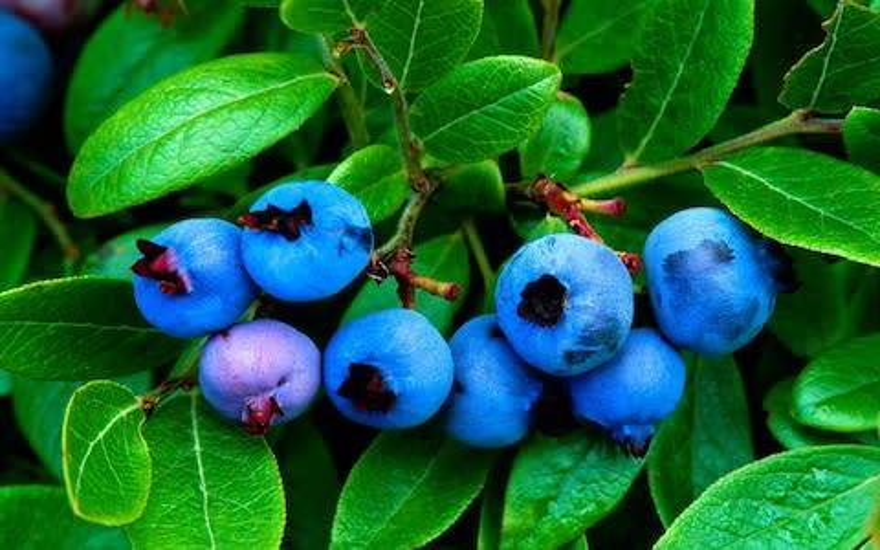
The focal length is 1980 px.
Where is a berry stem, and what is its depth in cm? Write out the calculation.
Position in the image: (708, 153)
Edge pixels: (572, 191), (842, 120)
Apparent size = √((842 − 572)² + (191 − 120)²) = 279 px
Actual size ≈ 2.5 cm
Distance from the camera = focal length × actual size / apparent size = 1980 × 2.5 / 279 = 17.7 cm
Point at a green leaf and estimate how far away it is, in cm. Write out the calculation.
Position in the image: (195, 129)
Edge pixels: (68, 189), (321, 68)
Apparent size = √((321 − 68)² + (189 − 68)²) = 280 px
Actual size ≈ 2.4 cm
Distance from the camera = focal length × actual size / apparent size = 1980 × 2.4 / 280 = 17.0 cm
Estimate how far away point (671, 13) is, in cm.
17.4
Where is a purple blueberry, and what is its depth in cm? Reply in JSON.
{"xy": [259, 373], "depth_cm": 15.7}
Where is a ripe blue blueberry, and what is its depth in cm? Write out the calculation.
Position in the image: (712, 279)
Edge pixels: (670, 217), (750, 340)
Apparent size = √((750 − 670)² + (340 − 217)²) = 147 px
Actual size ≈ 1.2 cm
Distance from the camera = focal length × actual size / apparent size = 1980 × 1.2 / 147 = 16.2 cm
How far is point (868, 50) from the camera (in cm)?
17.0
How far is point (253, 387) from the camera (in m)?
0.158
